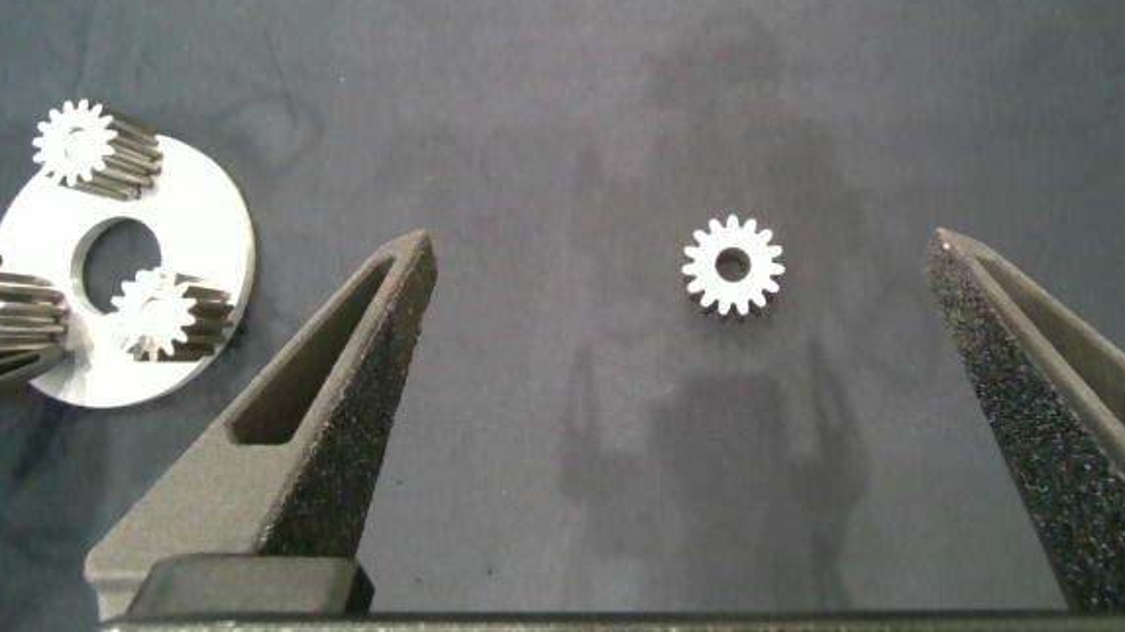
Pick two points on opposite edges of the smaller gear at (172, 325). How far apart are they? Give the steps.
True size ≈ 3.9 cm
Edges: (172, 273), (172, 360)
Apparent size = 360 - 273 = 87 px
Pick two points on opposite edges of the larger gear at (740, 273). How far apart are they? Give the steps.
True size ≈ 4.1 cm
Edges: (697, 230), (767, 300)
Apparent size = sqrt((767 - 697)^2 + (300 - 230)^2) = 99 px
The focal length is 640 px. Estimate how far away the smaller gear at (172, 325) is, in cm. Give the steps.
Depth = focal length * true size / apparent size = 640 * 3.9 / 87 = 28.7 cm
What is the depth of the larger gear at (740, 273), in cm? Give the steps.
Depth = focal length * true size / apparent size = 640 * 4.1 / 99 = 26.5 cm
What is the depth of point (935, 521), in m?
0.268
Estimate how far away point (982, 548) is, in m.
0.265
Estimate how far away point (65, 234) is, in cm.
32.2
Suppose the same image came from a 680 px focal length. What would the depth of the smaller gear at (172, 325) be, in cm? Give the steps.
Depth = focal length * true size / apparent size = 680 * 3.9 / 87 = 30.5 cm
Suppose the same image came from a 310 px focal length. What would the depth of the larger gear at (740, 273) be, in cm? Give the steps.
Depth = focal length * true size / apparent size = 310 * 4.1 / 99 = 12.8 cm
